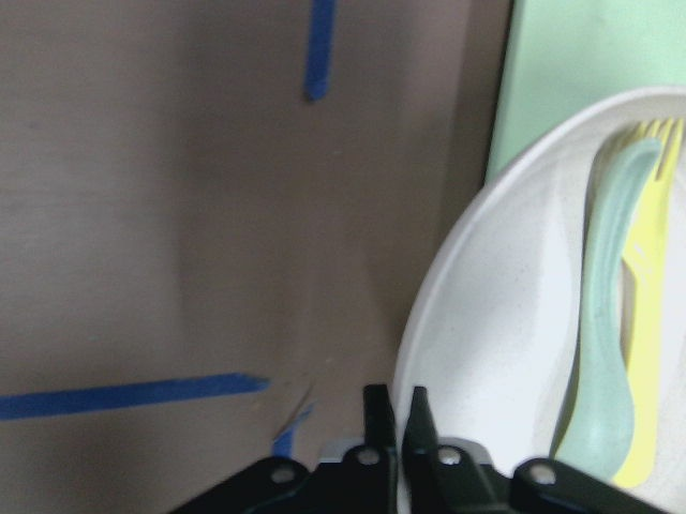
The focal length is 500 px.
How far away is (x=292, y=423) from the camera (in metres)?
0.231

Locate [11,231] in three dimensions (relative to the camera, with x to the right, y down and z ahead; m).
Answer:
(-0.115, -0.009, 0.170)

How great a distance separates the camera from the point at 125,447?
0.203 m

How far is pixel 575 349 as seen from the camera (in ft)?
0.606

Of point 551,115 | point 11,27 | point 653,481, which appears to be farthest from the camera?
point 551,115

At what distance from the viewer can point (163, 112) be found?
18.0cm

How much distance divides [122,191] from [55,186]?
2.1cm

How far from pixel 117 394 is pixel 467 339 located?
0.137 meters

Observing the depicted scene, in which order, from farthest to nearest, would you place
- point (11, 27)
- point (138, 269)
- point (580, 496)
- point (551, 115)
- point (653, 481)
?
point (551, 115)
point (653, 481)
point (138, 269)
point (11, 27)
point (580, 496)

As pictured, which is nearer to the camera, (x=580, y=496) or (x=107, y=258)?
(x=580, y=496)

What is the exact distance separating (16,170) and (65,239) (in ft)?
0.090

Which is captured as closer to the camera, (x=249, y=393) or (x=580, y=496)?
(x=580, y=496)

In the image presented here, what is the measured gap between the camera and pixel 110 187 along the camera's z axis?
17.9 cm

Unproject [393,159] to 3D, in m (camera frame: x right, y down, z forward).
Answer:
(0.021, -0.044, 0.220)

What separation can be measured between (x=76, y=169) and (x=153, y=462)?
0.123 m

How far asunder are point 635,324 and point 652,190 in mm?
51

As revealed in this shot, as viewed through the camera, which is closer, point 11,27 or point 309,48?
point 11,27

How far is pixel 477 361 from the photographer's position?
167 millimetres

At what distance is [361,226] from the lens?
0.726 feet

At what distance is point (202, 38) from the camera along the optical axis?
0.180 meters

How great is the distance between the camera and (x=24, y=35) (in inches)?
6.28

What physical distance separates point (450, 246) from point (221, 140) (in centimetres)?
9.8

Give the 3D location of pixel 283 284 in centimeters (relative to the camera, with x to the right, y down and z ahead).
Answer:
(-2.7, 1.1, 21.3)
